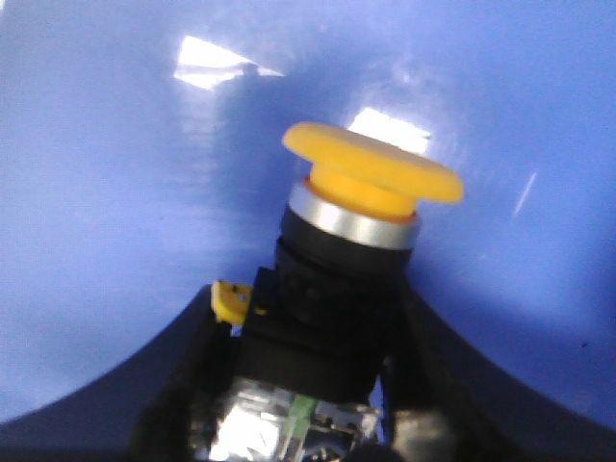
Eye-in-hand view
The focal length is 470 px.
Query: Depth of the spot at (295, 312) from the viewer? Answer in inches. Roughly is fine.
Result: 4 in
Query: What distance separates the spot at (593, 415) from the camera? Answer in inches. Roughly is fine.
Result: 6 in
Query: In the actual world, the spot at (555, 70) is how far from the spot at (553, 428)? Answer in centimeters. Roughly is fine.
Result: 9 cm
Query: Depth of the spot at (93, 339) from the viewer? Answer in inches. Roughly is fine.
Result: 6 in
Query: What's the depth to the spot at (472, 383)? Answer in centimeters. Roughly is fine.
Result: 8 cm
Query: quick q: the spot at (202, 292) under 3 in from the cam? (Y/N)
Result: N
